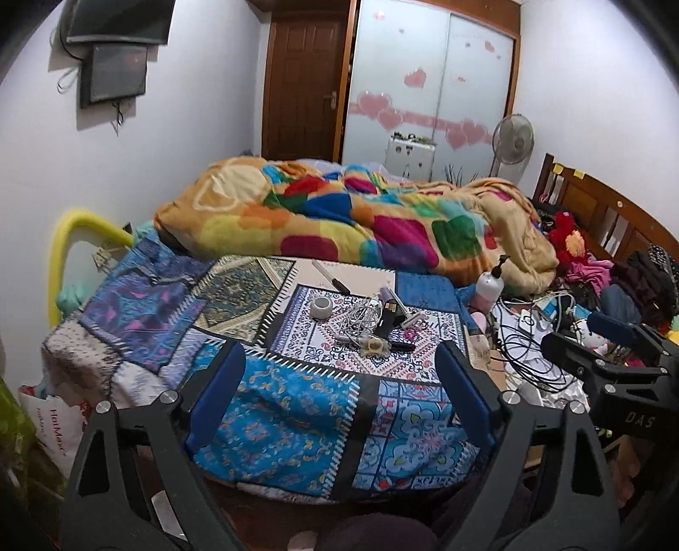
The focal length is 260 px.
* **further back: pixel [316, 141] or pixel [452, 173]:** pixel [316, 141]
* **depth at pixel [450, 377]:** 0.1 metres
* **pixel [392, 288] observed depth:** 0.5 metres
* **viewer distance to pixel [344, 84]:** 1.7 metres
